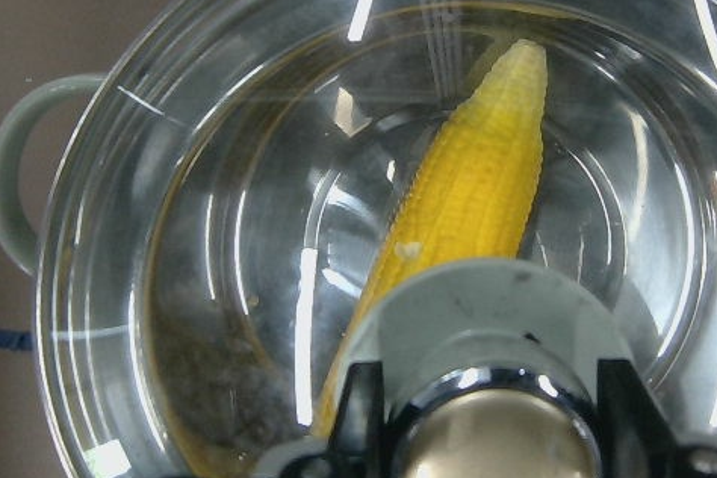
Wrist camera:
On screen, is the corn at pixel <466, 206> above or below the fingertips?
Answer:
The corn at pixel <466, 206> appears above the fingertips in the image.
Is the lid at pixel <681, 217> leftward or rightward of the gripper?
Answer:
That's right.
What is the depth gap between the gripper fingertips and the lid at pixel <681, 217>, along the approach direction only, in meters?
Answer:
The lid at pixel <681, 217>: 0.121 m.
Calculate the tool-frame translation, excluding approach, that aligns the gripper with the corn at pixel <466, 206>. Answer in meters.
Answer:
It's 0.002 m left and 0.027 m up in the gripper's frame.
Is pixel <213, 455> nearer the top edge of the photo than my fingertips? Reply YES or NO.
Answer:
NO.
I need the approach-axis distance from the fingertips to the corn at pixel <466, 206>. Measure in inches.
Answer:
About 3.4 in.
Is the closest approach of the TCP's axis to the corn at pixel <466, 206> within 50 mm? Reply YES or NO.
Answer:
YES.
